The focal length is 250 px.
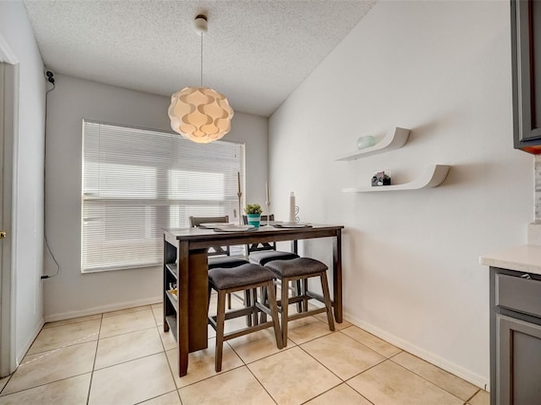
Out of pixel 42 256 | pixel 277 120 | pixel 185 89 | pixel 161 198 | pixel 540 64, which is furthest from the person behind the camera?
pixel 277 120

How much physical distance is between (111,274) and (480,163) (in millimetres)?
3412

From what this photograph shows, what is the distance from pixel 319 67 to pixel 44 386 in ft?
11.8

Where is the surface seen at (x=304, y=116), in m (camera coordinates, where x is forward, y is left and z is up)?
(3.15, -0.41, 1.06)

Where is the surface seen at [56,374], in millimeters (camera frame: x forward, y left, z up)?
(1663, 1453, -1167)

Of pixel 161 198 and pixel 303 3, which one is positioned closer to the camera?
pixel 303 3

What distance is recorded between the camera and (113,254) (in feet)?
9.03

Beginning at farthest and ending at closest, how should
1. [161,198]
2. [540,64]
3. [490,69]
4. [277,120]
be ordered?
[277,120]
[161,198]
[490,69]
[540,64]

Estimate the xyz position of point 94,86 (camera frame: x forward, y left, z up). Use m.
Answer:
(2.69, 1.92, 1.26)

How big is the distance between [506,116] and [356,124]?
3.63ft

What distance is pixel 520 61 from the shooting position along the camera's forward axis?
1186 mm

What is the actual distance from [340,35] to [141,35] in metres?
1.86

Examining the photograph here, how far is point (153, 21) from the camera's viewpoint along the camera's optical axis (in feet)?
6.73

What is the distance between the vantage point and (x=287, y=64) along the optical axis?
2838 millimetres

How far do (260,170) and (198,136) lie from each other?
70.0 inches

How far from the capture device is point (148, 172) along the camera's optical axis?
2971mm

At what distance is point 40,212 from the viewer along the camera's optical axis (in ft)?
7.52

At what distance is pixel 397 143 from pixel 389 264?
0.99 meters

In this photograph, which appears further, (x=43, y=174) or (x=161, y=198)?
(x=161, y=198)

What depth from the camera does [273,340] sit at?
2145 mm

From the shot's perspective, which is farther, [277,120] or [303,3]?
[277,120]

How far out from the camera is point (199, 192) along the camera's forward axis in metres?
3.31

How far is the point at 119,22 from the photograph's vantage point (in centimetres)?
203
